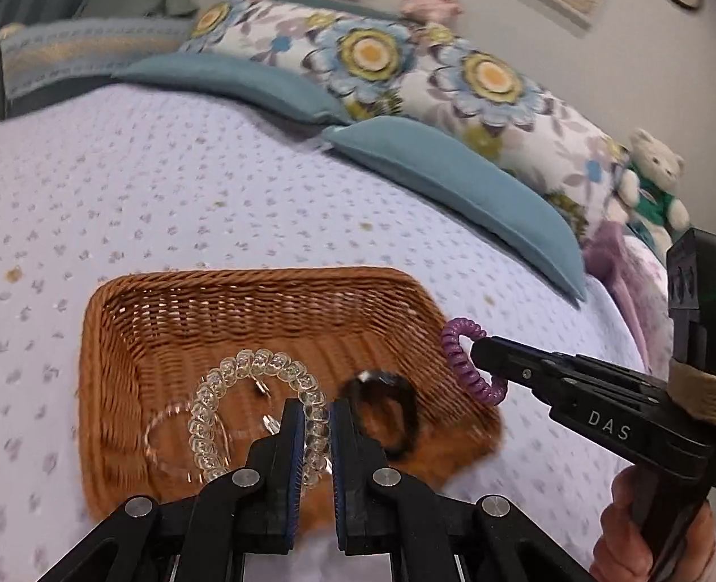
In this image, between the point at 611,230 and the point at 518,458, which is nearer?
the point at 518,458

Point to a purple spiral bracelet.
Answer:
(463, 356)

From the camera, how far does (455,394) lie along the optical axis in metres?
0.28

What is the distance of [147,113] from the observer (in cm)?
57.6

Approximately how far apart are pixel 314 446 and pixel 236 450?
122mm

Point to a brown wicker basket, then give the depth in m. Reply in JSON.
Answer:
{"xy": [146, 328], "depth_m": 0.231}

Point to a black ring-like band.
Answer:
[395, 413]

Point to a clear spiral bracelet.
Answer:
[225,379]

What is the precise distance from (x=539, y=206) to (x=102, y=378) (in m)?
0.81

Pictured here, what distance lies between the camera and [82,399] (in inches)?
5.59

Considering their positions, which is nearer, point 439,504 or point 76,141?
point 439,504

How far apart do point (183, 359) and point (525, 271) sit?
0.63 m

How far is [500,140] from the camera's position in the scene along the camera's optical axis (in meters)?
0.76

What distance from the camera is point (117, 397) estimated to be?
0.17 meters

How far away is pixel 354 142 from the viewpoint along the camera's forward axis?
665 millimetres

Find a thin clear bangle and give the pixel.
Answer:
(157,441)

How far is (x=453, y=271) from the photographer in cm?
54.1

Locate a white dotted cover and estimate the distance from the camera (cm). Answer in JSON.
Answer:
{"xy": [101, 186], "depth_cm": 36.5}

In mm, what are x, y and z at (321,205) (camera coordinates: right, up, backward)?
(-56, 135, -540)

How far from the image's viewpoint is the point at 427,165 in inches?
26.17

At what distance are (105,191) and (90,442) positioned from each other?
37.3 centimetres

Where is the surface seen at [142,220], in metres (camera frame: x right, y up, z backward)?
(-0.250, 0.088, -0.350)

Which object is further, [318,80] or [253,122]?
[318,80]
